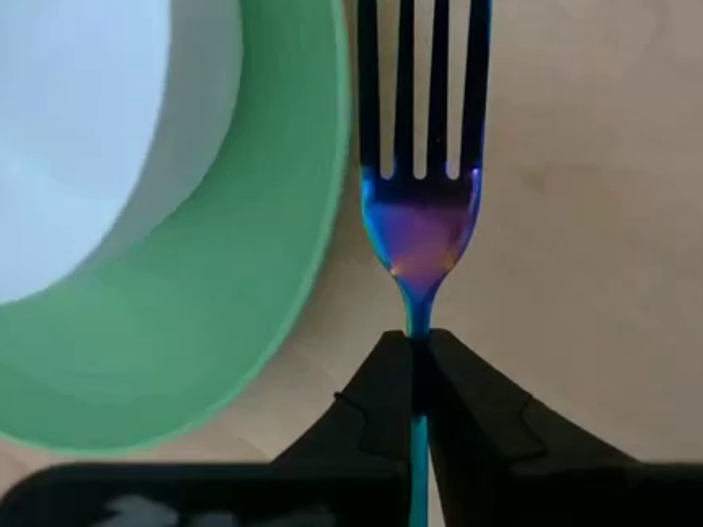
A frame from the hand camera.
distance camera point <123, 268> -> 22.2 centimetres
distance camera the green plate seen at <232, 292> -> 19.4 centimetres
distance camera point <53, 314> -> 23.8 centimetres
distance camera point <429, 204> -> 10.1 centimetres
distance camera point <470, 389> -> 7.6 centimetres
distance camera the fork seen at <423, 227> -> 10.1 centimetres
